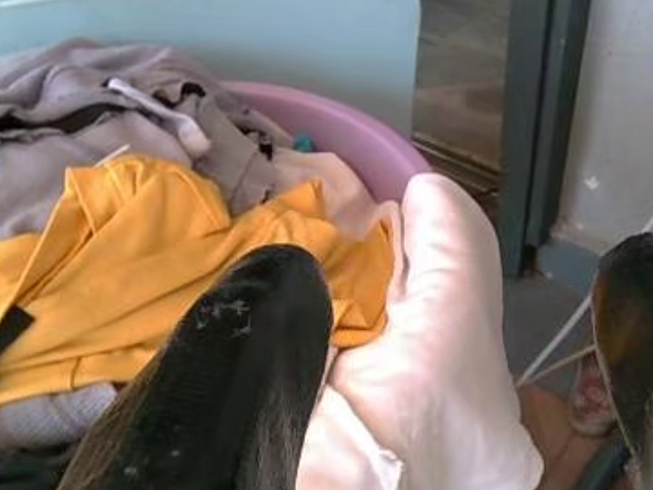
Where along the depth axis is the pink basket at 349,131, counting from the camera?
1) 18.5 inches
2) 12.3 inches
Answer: 1) 18.5 inches
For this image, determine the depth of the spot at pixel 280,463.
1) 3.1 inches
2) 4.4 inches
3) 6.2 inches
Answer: 1) 3.1 inches
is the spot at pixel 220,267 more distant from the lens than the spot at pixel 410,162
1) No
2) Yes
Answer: 1) No
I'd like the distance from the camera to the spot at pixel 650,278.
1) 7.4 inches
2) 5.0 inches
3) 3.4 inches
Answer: 3) 3.4 inches
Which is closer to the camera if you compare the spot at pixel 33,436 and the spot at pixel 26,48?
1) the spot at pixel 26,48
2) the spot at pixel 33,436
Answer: 2) the spot at pixel 33,436
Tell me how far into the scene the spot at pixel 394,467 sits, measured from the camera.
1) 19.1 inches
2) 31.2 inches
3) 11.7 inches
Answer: 3) 11.7 inches
